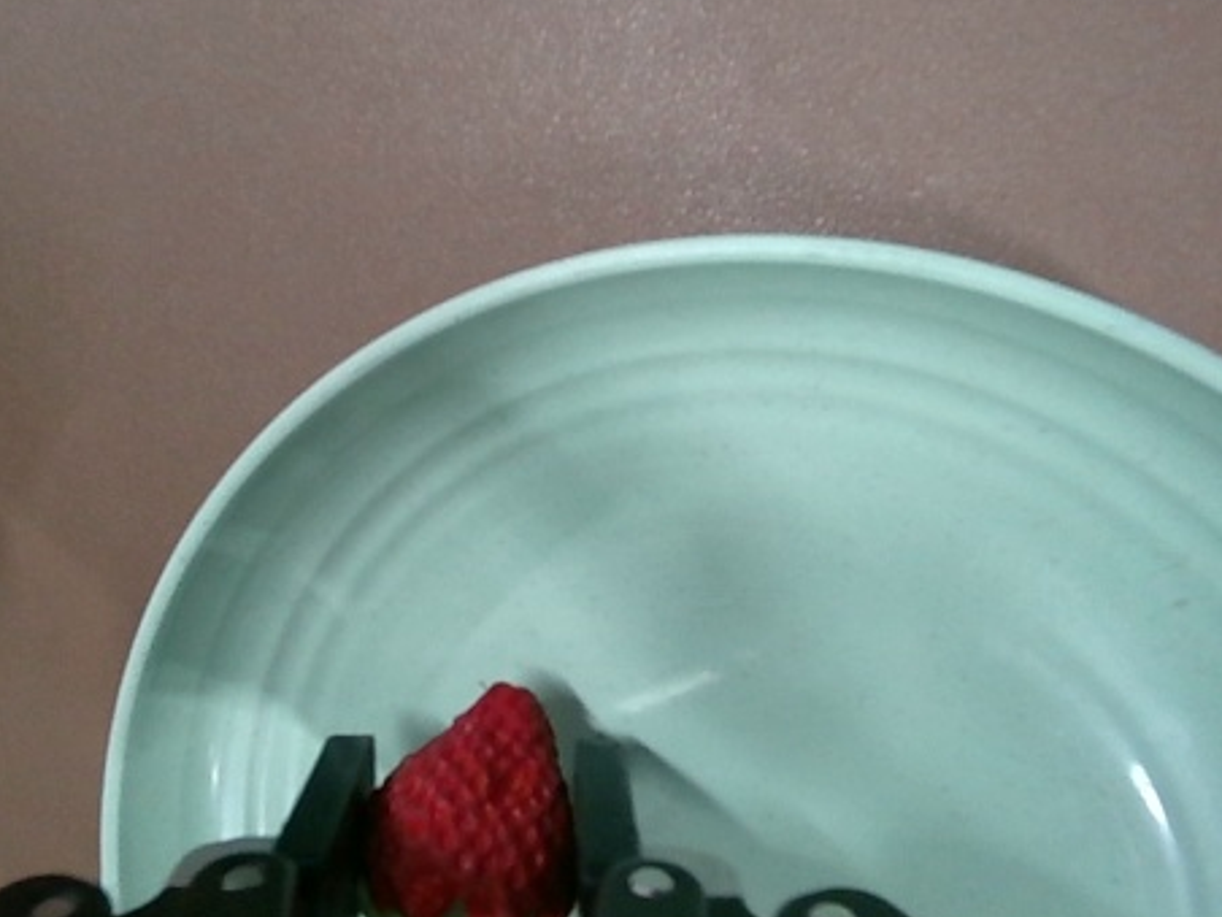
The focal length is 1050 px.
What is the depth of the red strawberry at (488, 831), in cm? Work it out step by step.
Actual size ≈ 2.7 cm
Endpoints: (371, 831), (571, 831)
Size in pixels = 571 − 371 = 200 px
Distance from the camera = focal length × actual size ÷ size in pixels = 1050 × 2.7 ÷ 200 = 14.2 cm
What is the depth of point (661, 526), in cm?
15.4
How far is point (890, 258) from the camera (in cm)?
12.4
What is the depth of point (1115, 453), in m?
0.130
